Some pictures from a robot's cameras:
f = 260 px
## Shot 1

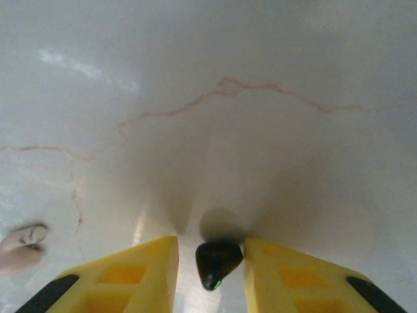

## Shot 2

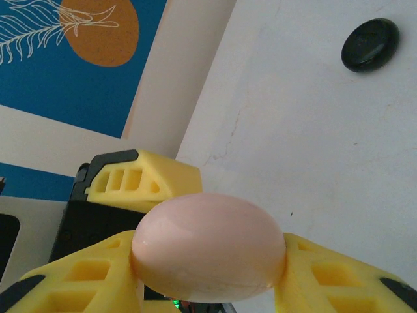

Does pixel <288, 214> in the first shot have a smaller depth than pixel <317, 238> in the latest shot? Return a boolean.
true
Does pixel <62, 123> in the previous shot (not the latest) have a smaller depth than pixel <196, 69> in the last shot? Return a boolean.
true
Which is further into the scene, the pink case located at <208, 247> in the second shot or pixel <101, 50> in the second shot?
pixel <101, 50> in the second shot
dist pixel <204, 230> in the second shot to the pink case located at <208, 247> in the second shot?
0.5 centimeters
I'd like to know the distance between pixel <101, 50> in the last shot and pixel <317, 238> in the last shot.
54.8 centimeters
